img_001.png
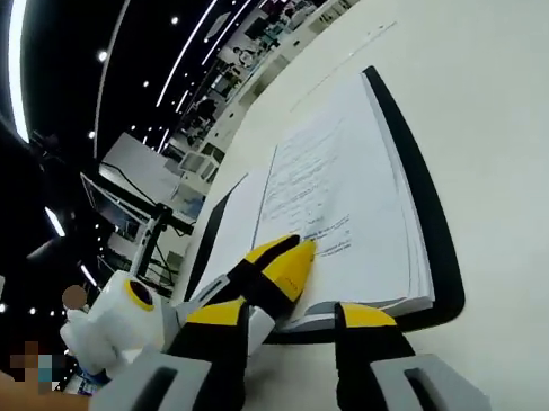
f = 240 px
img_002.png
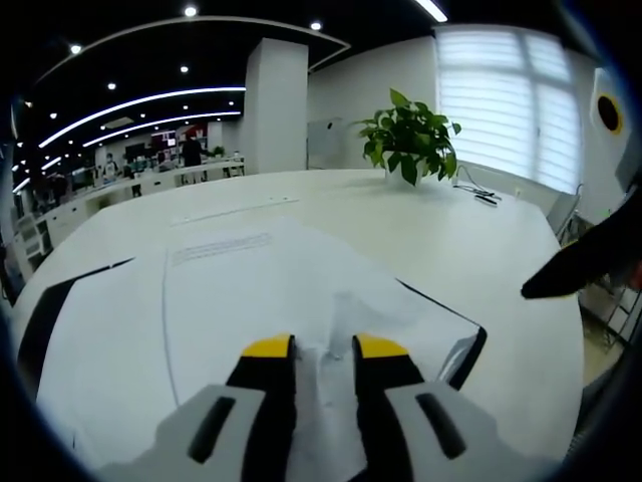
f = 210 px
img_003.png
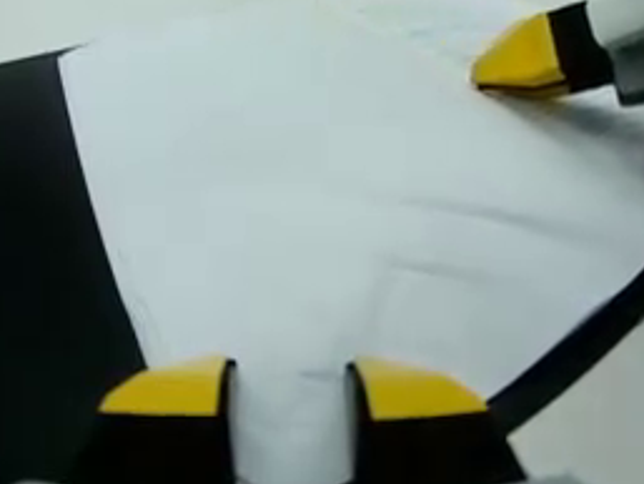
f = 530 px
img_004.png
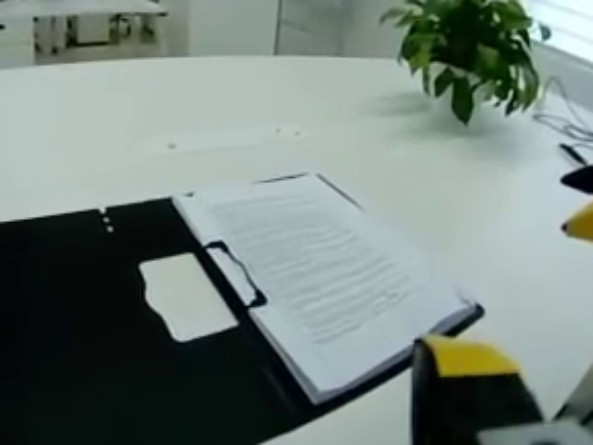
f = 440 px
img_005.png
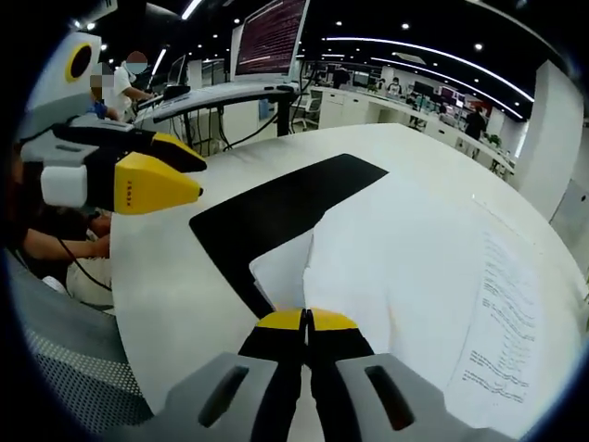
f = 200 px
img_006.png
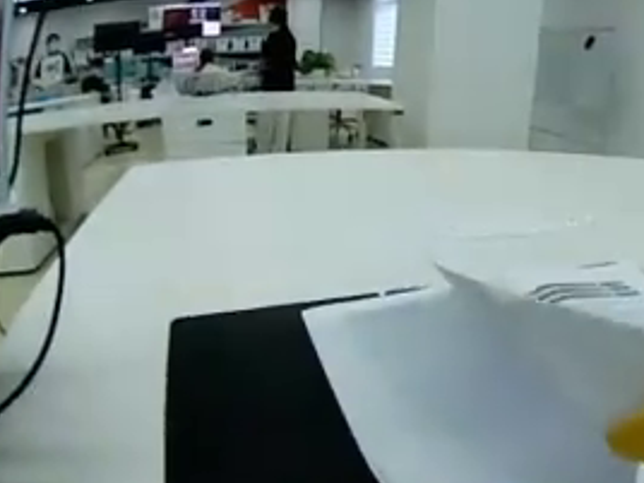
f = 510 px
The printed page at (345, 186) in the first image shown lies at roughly 18.5 cm from the camera.
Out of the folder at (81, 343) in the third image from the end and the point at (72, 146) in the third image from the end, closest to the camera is the folder at (81, 343) in the third image from the end.
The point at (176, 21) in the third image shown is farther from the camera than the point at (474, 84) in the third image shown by 10.3 cm.
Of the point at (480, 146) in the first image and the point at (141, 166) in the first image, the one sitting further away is the point at (141, 166) in the first image.
